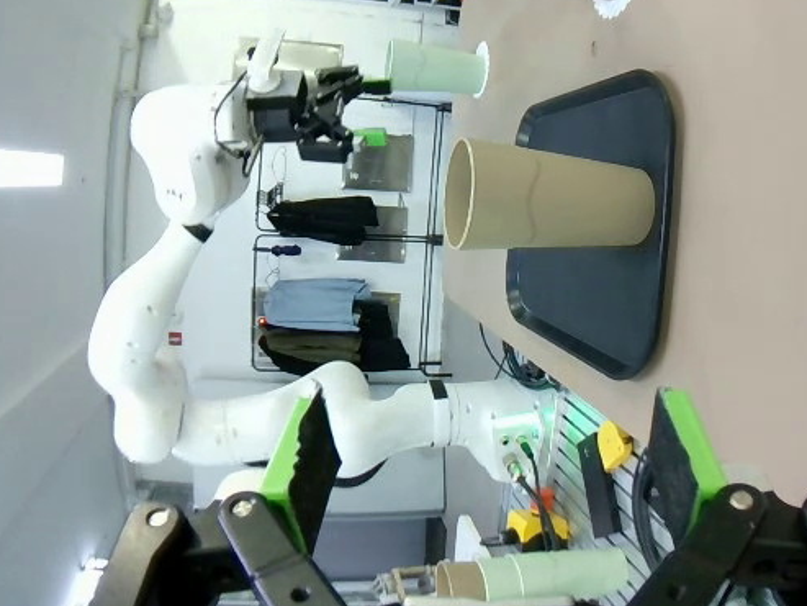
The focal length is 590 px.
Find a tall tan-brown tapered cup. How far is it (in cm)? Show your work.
Location: (514, 195)
Endpoints: (550, 153), (550, 246)
Size in the image = 246 − 153 = 93 px
True size ≈ 7.2 cm
Distance from the camera = focal length × true size / size in the image = 590 × 7.2 / 93 = 45.7 cm
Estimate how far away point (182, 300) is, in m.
3.896
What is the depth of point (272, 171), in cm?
396.8
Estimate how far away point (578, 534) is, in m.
0.849
